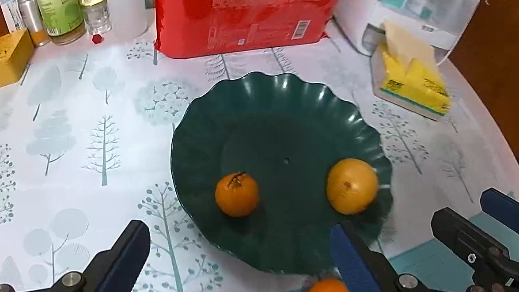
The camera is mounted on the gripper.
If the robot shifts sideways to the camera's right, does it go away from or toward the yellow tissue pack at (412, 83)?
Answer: toward
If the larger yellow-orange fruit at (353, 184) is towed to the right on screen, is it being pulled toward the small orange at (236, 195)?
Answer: no
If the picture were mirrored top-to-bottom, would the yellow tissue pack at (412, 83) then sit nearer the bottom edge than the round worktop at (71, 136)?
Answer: yes
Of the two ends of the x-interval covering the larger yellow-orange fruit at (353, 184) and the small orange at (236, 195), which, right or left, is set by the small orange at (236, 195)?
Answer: left
